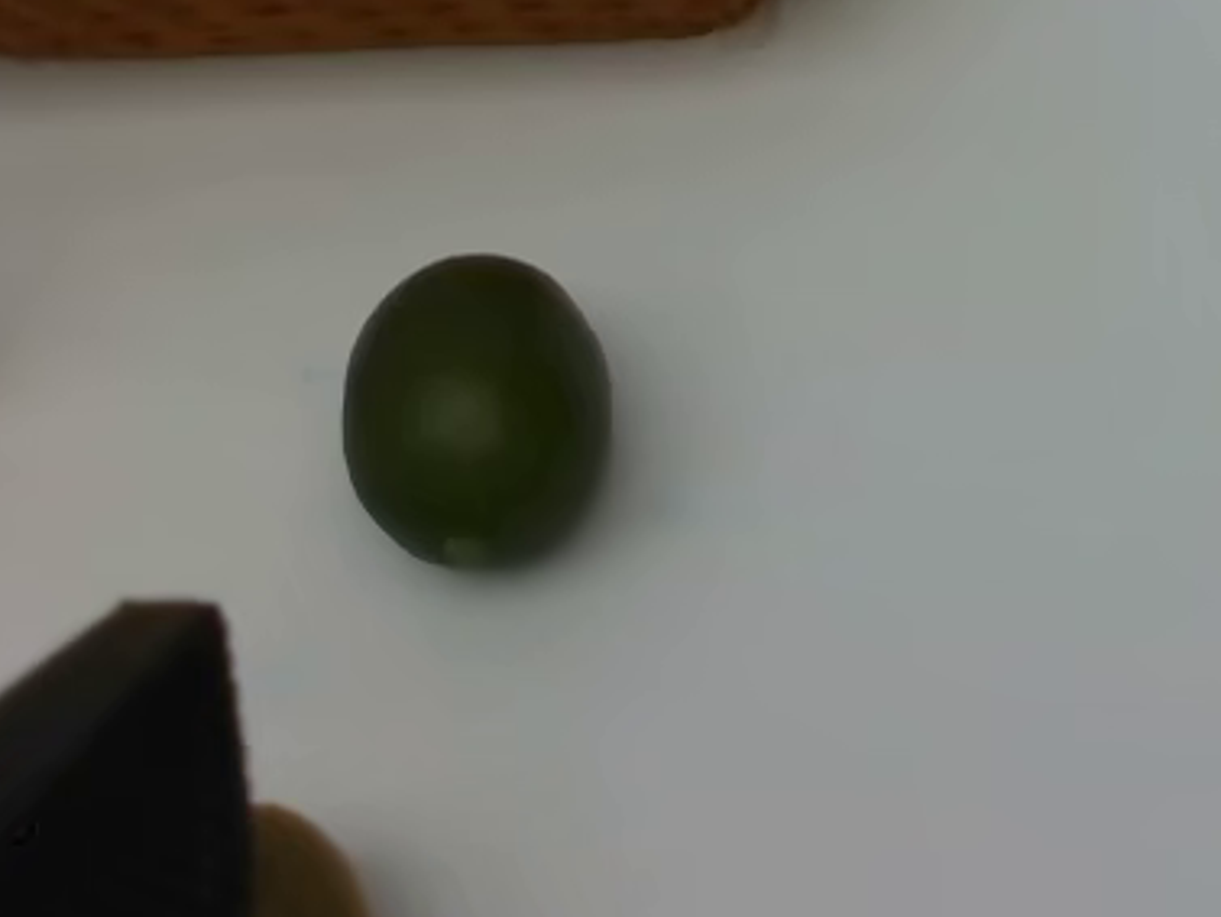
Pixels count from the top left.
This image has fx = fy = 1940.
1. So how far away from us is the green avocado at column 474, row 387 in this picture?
About 16.2 in
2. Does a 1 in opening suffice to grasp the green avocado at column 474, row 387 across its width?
No
